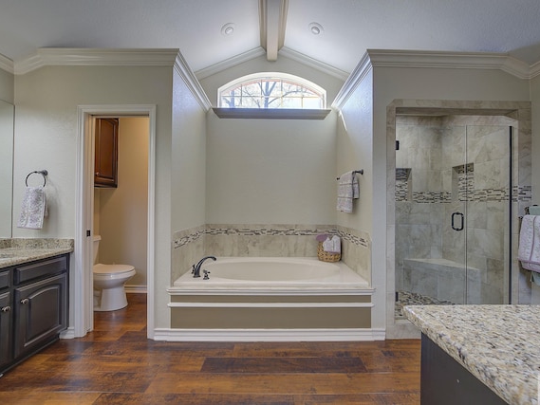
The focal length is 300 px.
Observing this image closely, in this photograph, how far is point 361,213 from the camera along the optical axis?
2.82 m

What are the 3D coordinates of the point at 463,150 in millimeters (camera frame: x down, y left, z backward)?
(-581, -2158, -3294)

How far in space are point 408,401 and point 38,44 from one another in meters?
3.77

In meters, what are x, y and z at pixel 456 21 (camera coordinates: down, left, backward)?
(-1.47, -1.51, -2.39)

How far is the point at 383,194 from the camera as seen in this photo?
2546mm

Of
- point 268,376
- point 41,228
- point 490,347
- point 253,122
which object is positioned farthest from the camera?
point 253,122

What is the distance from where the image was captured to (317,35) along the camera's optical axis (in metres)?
3.14

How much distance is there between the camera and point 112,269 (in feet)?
10.7

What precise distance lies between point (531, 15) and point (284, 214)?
9.06 feet

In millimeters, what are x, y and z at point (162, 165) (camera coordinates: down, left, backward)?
(-313, 907, -2516)

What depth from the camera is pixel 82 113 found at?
2.55 metres

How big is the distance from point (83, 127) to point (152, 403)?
86.2 inches

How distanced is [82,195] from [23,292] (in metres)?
0.83

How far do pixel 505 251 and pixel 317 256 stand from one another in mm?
1837

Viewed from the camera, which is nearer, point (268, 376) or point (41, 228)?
point (268, 376)

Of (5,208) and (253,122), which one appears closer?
(5,208)

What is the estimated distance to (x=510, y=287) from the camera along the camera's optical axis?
2.64 meters

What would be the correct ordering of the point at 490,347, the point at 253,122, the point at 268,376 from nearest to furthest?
the point at 490,347, the point at 268,376, the point at 253,122

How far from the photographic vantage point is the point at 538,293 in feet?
8.25

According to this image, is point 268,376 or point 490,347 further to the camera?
point 268,376

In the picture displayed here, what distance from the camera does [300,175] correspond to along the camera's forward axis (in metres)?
3.67

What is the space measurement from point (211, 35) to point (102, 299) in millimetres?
3011

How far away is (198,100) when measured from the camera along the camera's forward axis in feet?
10.7
